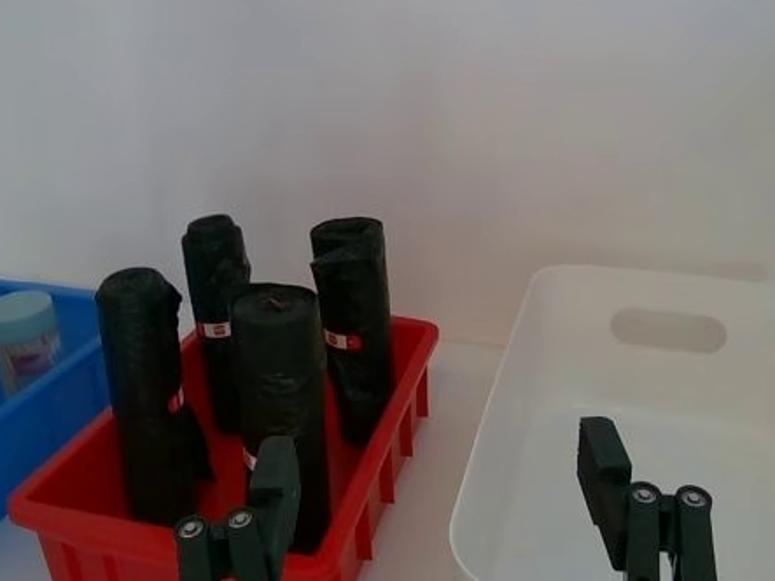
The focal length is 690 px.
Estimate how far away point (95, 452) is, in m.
0.396
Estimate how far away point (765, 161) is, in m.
0.493
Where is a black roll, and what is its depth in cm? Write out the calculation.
Location: (163, 441)
Endpoints: (113, 403), (180, 392)
Apparent span = √((180 − 113)² + (403 − 392)²) = 68 px
True span ≈ 3.5 cm
Distance from the camera = focal length × true span ÷ apparent span = 690 × 3.5 ÷ 68 = 35.5 cm
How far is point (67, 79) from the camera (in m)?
0.635
